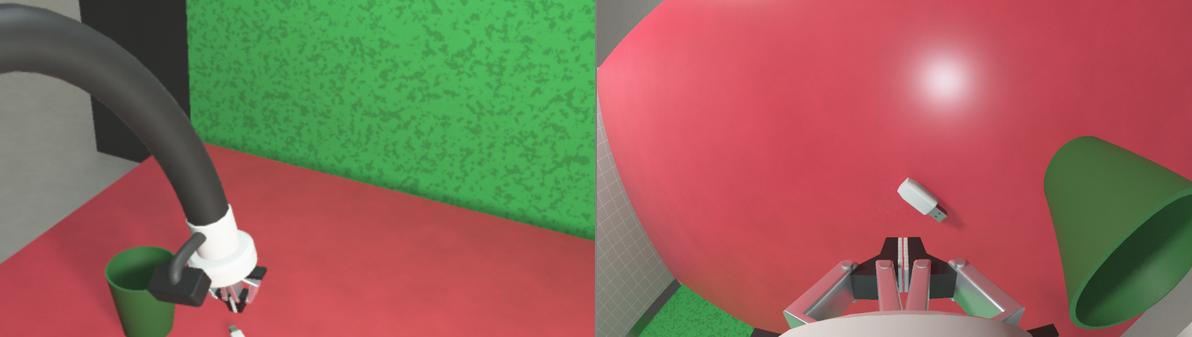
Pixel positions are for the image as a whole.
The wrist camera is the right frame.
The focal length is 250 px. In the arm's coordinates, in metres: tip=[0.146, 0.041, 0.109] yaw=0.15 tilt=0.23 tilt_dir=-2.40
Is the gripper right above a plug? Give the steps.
Plug: pixel (921, 200)
Where the gripper would land: (917, 195)
Error right in the picture ≈ 0.004 m
Error up in the picture ≈ -0.004 m
Picture right, in the arm's axes = (cos(yaw), sin(yaw)) = (cos(0.15), sin(0.15)) = (0.989, 0.149)
Picture up, in the arm's axes = (-sin(yaw), cos(yaw)) = (-0.149, 0.989)
Move = error right × picture right + error up × picture up = 0.004 × (0.989, 0.149) + (-0.004) × (-0.149, 0.989) = (0.005, -0.003) m
New position = tip + move = (0.146, 0.041) + (0.005, -0.003) = (0.151, 0.038) m
Length of the move = √(0.005² + (-0.003)²) = 0.006 m
Lined up (within 0.02 m)? 0.006 < 0.02, so yes
